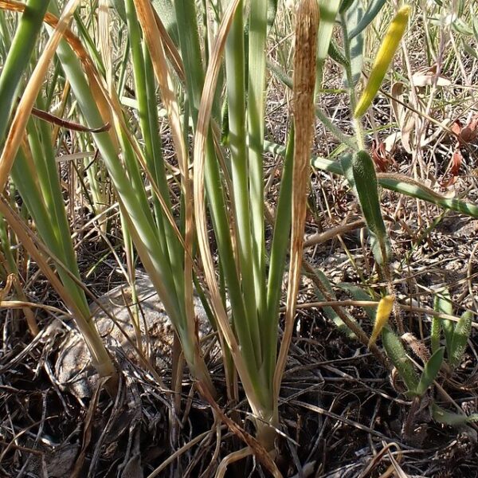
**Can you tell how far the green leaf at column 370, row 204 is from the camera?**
31.4 cm

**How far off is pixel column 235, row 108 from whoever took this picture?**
28.6 cm

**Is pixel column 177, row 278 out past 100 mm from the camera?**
yes

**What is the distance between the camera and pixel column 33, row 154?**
33.3 cm

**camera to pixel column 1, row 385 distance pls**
39.7 cm

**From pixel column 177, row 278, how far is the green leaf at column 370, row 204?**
8.0 cm

